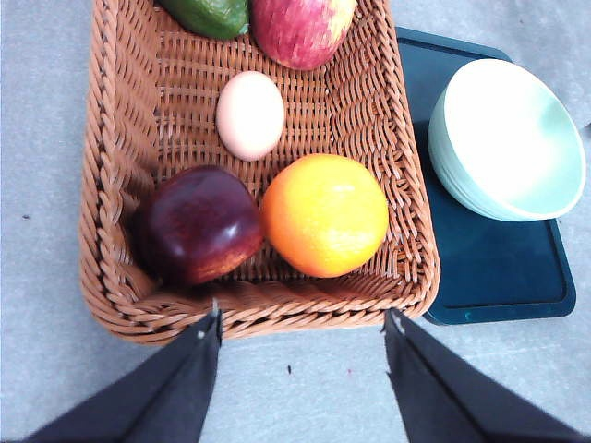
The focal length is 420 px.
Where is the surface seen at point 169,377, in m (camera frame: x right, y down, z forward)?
(-0.029, 0.033, 0.088)

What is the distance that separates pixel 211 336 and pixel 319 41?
0.783ft

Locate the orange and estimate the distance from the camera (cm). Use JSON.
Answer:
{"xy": [325, 215], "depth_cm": 23.6}

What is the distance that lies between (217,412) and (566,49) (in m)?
0.54

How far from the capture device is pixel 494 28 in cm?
46.4

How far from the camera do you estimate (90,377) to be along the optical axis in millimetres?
234

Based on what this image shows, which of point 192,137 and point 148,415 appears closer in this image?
point 148,415

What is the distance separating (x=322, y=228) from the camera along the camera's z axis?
0.23 metres

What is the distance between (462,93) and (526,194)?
0.10 m

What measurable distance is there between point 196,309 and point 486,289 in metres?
0.25

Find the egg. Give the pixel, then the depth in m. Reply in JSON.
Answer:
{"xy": [250, 115], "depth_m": 0.264}

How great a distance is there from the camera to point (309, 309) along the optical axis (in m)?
0.22

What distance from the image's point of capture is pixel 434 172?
14.57 inches

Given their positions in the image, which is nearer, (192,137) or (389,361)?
(389,361)

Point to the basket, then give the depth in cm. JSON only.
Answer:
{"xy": [110, 175], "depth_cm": 20.6}

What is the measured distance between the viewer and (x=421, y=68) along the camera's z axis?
1.310ft

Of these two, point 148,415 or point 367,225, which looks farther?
point 367,225

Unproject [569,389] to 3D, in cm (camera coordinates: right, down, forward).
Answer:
(21.9, 14.1, 35.2)

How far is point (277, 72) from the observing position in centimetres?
32.8

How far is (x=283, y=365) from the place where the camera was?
27.5cm
